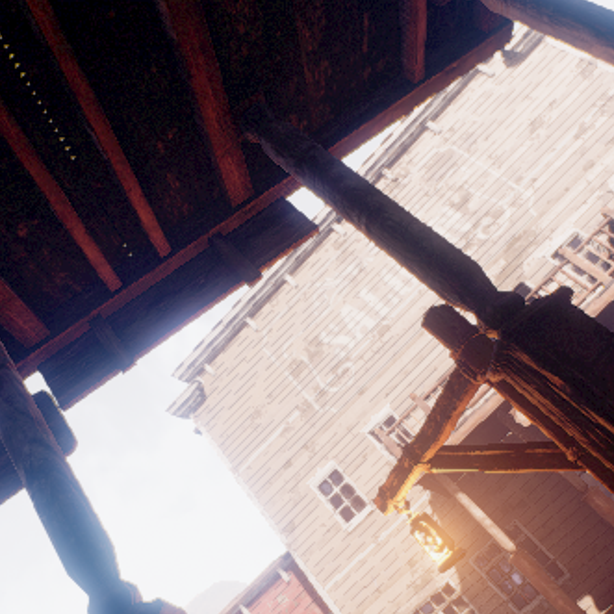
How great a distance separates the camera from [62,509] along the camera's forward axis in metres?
2.27

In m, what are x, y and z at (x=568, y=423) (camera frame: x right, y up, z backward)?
(1.01, -0.47, -2.39)

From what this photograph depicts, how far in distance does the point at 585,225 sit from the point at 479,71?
5.54 metres

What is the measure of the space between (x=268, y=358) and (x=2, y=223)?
14206mm

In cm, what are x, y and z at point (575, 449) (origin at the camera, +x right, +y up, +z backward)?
(137, -75, -311)

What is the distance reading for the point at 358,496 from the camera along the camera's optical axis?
15310 mm

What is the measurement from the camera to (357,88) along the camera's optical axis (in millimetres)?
4312

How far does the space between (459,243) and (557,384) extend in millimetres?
14281

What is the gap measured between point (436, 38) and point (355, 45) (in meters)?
0.76

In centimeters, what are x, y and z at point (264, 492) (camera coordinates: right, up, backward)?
(-118, -514, -1571)

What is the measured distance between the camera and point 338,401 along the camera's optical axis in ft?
52.0

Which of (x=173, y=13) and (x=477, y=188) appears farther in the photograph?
(x=477, y=188)

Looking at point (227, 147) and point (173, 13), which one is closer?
point (173, 13)

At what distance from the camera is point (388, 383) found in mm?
15495

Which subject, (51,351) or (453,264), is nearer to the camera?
(453,264)

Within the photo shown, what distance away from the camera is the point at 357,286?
55.5ft

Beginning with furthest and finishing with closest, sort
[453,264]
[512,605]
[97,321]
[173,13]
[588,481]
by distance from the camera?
[588,481] → [512,605] → [97,321] → [173,13] → [453,264]

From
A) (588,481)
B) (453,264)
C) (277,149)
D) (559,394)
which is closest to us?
(559,394)

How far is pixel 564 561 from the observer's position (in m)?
12.4

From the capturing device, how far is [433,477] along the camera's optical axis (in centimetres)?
1236

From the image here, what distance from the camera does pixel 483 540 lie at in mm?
13186

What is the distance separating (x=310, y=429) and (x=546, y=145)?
364 inches

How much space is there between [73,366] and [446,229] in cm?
1406
